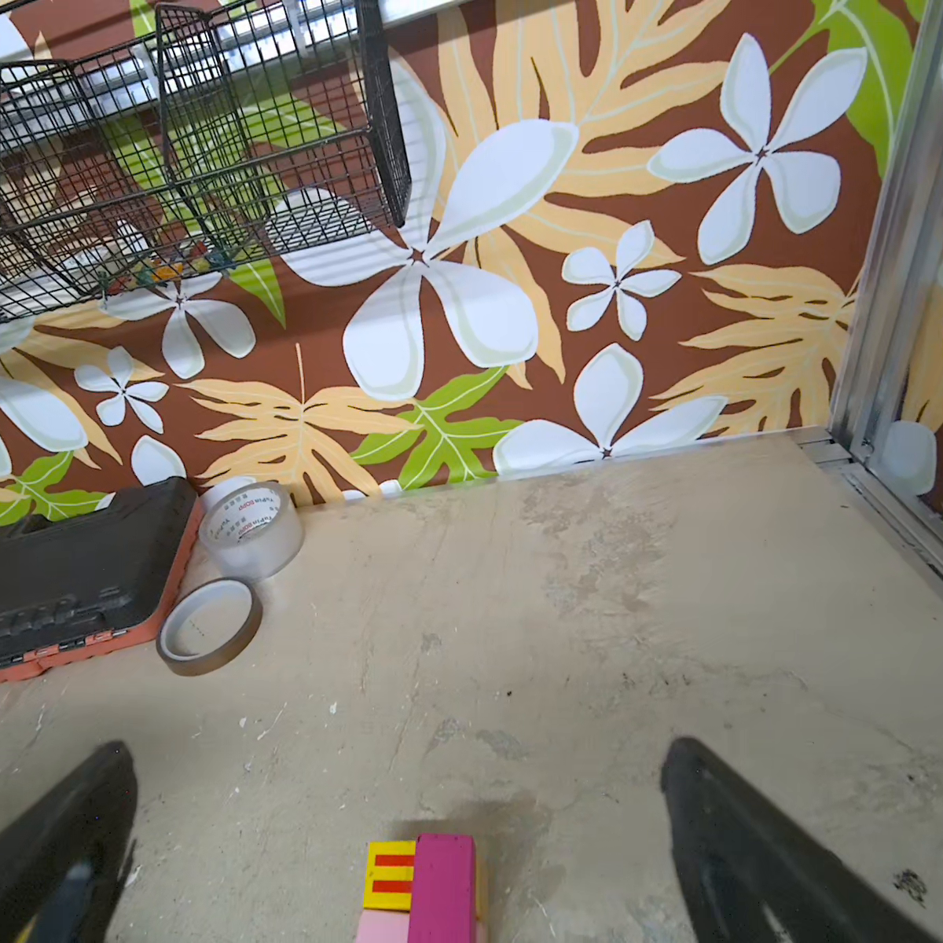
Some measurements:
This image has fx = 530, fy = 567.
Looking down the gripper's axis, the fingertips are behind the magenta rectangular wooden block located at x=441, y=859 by 9.0 cm.
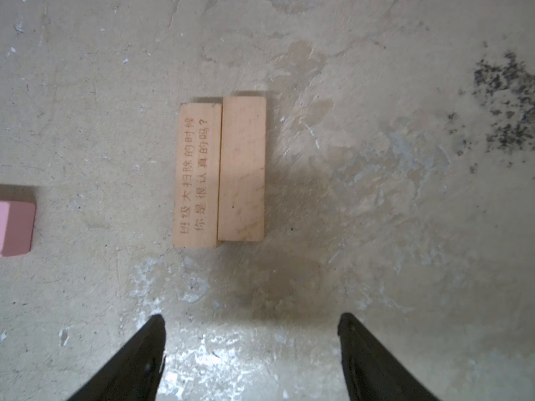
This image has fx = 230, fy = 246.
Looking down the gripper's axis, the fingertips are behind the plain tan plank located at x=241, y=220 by 4.1 cm.
